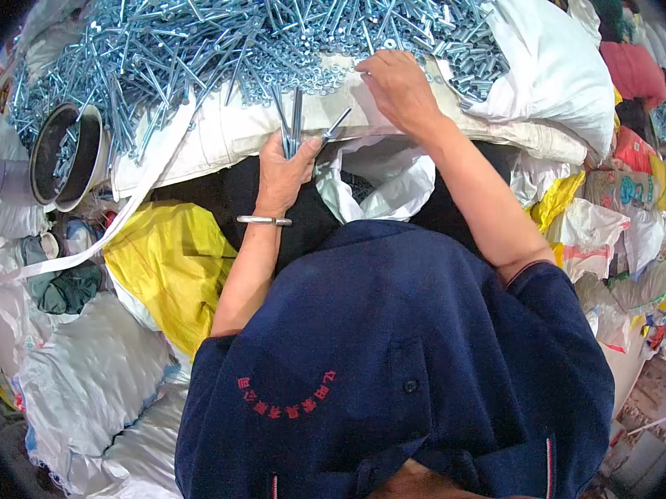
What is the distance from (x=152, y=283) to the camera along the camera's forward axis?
1.357 ft

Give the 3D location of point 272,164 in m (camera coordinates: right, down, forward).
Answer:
(-0.082, -0.114, 0.325)

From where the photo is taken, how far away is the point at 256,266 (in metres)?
0.334

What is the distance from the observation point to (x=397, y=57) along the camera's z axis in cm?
24.0

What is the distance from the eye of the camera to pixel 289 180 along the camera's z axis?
0.331 m

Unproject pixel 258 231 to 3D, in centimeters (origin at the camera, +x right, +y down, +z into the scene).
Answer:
(-10.2, -2.4, 34.1)

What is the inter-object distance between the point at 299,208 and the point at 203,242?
0.216 meters

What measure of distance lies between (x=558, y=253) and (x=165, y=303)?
3.074 ft

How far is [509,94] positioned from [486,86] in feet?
0.146

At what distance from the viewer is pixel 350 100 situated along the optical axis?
1.120ft

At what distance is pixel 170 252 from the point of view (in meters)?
0.434

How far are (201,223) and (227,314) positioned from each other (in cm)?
26.1

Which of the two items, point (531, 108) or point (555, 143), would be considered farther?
point (555, 143)

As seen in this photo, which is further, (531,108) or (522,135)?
(522,135)

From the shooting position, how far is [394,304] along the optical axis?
0.772ft

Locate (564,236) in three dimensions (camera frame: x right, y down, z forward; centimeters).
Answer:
(73.7, -3.8, 56.8)

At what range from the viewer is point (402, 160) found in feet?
1.857

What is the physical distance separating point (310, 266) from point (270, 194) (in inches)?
4.52

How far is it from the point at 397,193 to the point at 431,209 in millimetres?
103

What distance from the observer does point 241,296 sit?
1.077 ft
